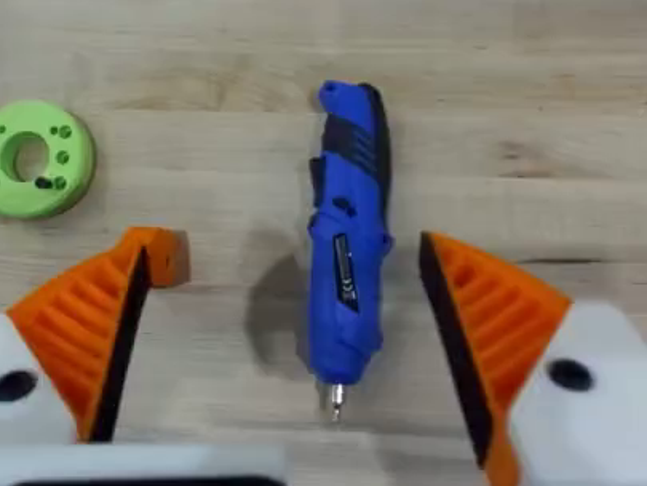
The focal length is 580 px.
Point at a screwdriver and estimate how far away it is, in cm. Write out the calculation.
Pixel: (352, 167)
Endpoints: (350, 83), (350, 384)
Size in pixels = 384 − 83 = 301 px
Physical size ≈ 19.8 cm
Depth = focal length × physical size ÷ size in pixels = 580 × 19.8 ÷ 301 = 38.2 cm
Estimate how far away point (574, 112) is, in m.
0.417
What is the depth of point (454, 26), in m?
0.432
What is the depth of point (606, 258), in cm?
40.2
